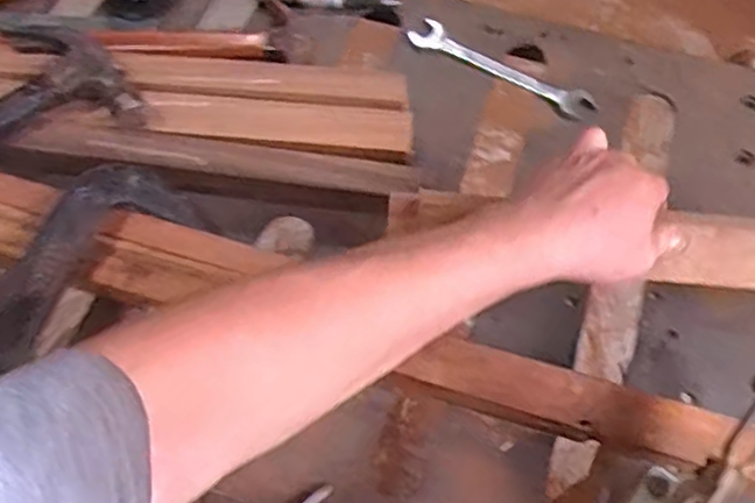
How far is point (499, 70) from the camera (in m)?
0.695
